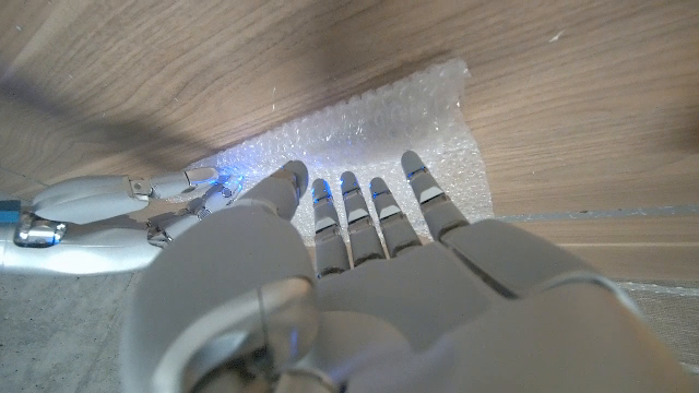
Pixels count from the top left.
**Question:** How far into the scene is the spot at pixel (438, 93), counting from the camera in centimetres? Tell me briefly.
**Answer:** It's roughly 16.7 cm from the lens.

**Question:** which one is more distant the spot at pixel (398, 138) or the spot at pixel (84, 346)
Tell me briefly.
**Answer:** The spot at pixel (84, 346), I'd say.

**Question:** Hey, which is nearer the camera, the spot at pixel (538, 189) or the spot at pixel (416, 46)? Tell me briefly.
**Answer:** The spot at pixel (416, 46) is closer.

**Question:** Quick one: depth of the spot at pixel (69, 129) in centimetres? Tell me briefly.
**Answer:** Looks like 29.1 cm.

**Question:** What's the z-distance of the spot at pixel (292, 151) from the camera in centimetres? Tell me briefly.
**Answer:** 22.9 cm from the camera.

